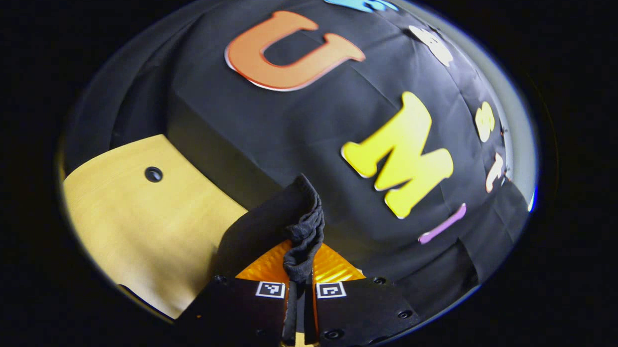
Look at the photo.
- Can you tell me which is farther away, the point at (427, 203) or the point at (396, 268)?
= point at (396, 268)
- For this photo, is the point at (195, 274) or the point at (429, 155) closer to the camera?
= point at (195, 274)
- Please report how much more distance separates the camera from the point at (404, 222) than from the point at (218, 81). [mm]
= 214
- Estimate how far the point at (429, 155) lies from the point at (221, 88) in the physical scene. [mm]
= 609
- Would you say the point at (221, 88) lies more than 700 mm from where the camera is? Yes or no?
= no
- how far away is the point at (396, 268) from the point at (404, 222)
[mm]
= 500
